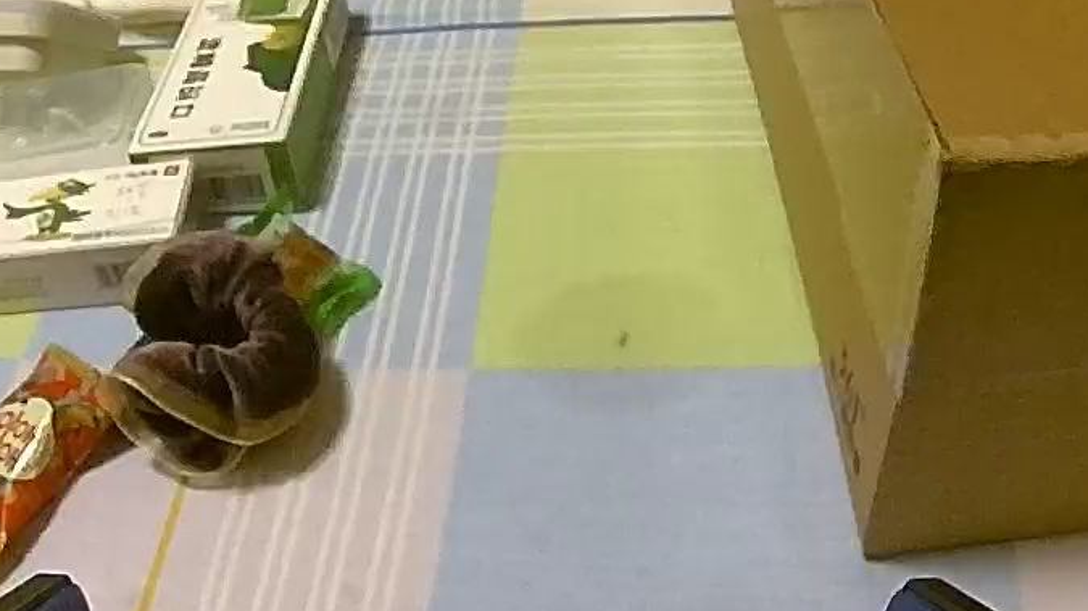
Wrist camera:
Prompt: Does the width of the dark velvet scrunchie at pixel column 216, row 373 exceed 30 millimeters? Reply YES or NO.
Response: YES.

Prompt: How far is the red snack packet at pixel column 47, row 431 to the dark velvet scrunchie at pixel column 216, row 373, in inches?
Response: 2.2 inches.

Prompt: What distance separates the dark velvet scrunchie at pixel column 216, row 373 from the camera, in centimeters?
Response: 31.0 centimeters.

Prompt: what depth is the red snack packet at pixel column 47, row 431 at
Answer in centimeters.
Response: 32.3 centimeters.

